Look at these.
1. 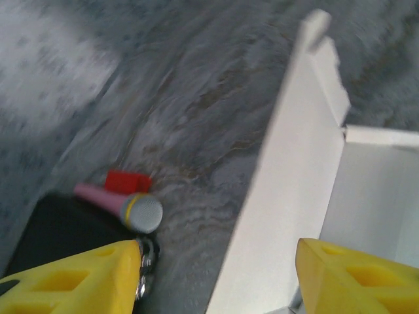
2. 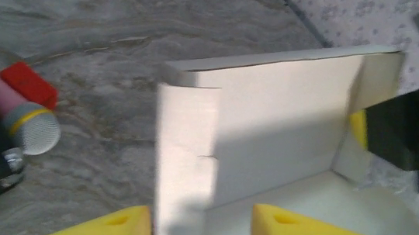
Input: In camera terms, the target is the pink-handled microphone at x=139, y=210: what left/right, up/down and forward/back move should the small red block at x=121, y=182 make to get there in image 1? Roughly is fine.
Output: 4 cm to the right, then 3 cm down, then 5 cm back.
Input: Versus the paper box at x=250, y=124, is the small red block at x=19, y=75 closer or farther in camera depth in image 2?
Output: Farther.
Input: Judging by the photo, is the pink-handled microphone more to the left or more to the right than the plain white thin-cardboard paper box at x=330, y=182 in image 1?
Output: Left.
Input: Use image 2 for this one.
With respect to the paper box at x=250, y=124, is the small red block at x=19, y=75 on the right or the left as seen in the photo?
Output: Left.
